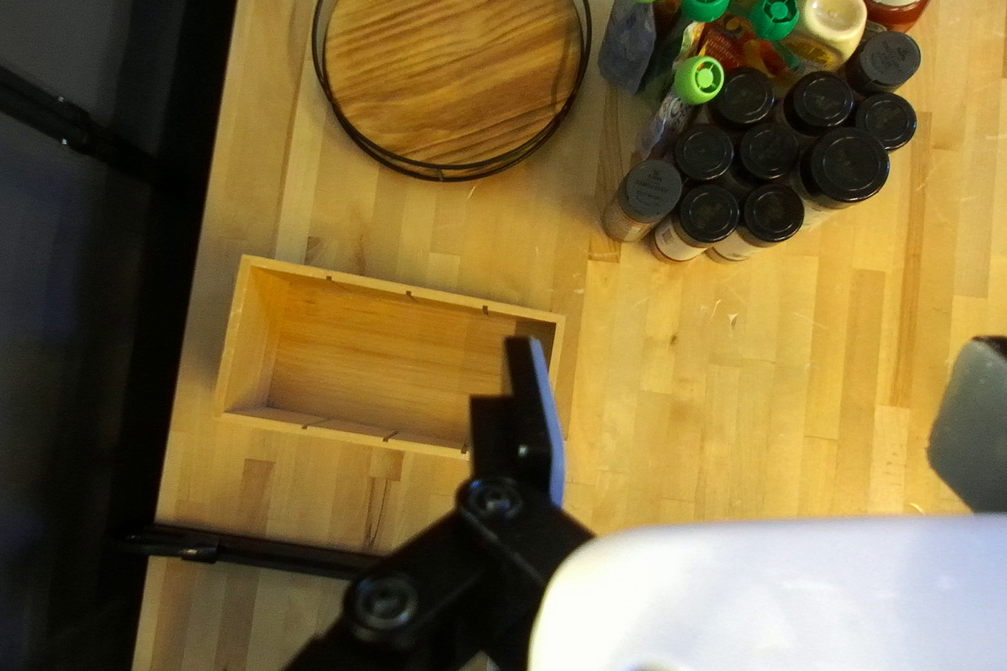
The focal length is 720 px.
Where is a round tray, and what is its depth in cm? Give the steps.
Location: (450, 26)
Endpoints: (312, 54), (588, 54)
Size in pixels = 588 - 312 = 276 px
True size ≈ 24.7 cm
Depth = focal length · true size / size in pixels = 720 · 24.7 / 276 = 64.4 cm
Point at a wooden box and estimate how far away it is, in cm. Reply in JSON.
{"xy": [362, 354], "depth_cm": 63.9}
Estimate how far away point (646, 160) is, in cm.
59.4
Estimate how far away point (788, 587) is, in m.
0.073
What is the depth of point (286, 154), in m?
0.670
